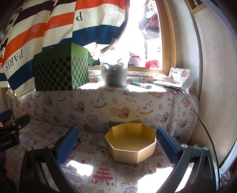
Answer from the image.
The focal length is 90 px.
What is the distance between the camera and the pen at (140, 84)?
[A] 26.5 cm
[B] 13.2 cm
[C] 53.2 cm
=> A
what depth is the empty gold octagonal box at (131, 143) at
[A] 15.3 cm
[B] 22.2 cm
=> B
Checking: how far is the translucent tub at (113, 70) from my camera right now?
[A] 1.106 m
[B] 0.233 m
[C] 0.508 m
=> B
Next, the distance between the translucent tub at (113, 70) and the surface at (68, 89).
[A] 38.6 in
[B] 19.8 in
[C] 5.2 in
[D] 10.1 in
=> C
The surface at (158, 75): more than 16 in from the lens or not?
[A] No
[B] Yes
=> A
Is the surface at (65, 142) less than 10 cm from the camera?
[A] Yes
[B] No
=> A
